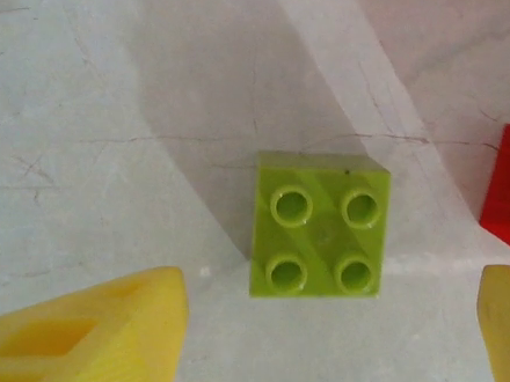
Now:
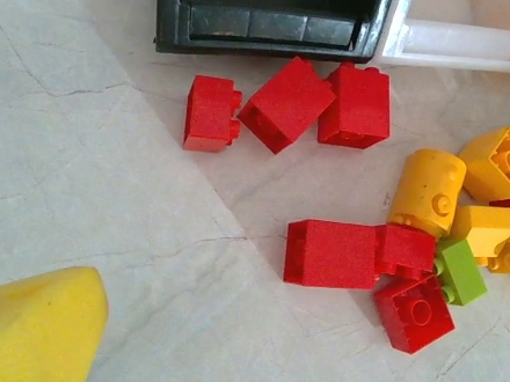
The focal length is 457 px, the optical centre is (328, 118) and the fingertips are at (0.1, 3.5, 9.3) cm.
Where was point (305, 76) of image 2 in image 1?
out of view
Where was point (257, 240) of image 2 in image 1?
[445, 147]
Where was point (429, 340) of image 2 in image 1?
out of view
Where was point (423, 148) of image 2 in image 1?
out of view
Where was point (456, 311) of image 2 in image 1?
out of view
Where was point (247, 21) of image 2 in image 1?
out of view
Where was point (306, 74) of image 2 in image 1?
out of view
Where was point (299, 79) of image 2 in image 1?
out of view
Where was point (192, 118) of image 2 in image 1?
out of view
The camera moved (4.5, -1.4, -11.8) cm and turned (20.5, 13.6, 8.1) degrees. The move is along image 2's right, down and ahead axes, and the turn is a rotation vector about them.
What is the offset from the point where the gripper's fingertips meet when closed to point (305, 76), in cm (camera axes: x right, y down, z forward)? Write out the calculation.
Same point in image 1: out of view, so can't triangulate
Depth by eye ≈ 24.6 cm
Right of the camera = (x - centre x) · depth / focal length = (305 - 328) · 24.6 / 457 = -1.2 cm
Down from the camera = (y - centre y) · depth / focal length = (76 - 118) · 24.6 / 457 = -2.3 cm
Offset = (right, down, depth) - fingertips = (-1.2, -2.3, 24.6) - (0.1, 3.5, 9.3) = (-1.3, -5.8, 15.3) cm
If I closed now, would that point be between the fingertips? no
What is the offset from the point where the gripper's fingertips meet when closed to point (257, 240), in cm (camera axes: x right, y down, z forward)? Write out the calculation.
Same point in image 1: (445, 147)
Lens distortion: small
Without the rotation = (445, 147) rotated by (-20.5, -13.6, -8.1) degrees = (354, 308)
Shift in x = 354 - 257 = 97 px
Pixels from centre = 354 - 328 = 26 px
Depth = (focal length · move right - pixels from centre · move ahead) / shift = (457 · 4.5 - 26 · (-11.8)) / 97 = (2056.5 - (-306.8)) / 97 = 2363.3 / 97 = 24.4 cm
Right of the camera = (x - centre x) · depth / focal length = (257 - 328) · 24.4 / 457 = -3.8 cm
Down from the camera = (y - centre y) · depth / focal length = (240 - 118) · 24.4 / 457 = 6.5 cm
Offset = (right, down, depth) - fingertips = (-3.8, 6.5, 24.4) - (0.1, 3.5, 9.3) = (-3.9, 3.0, 15.1) cm
If I closed now, would that point be between the fingertips? no
